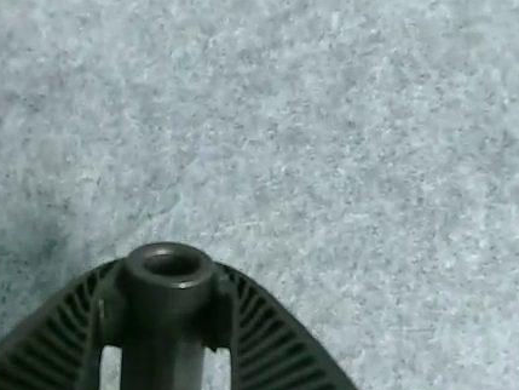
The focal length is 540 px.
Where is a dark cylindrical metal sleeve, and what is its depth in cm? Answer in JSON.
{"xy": [166, 281], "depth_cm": 10.9}
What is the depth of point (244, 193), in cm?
17.7
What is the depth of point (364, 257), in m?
0.17
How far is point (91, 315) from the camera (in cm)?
10.2
